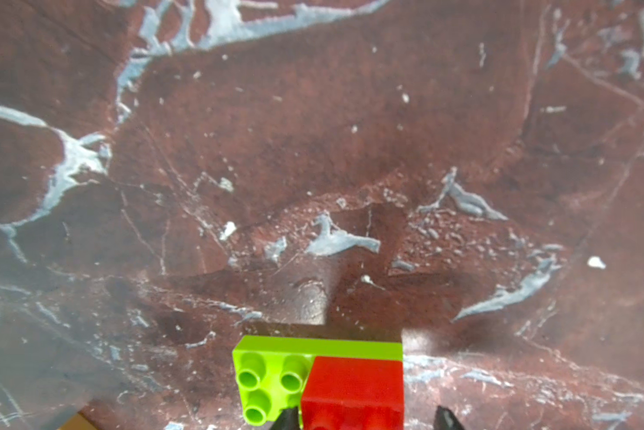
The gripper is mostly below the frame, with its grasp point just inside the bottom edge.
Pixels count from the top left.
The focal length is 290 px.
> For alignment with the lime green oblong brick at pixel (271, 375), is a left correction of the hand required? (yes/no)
yes
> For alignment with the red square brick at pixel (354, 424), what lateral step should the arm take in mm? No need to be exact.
left 4 mm
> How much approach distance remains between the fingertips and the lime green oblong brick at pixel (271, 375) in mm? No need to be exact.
14 mm
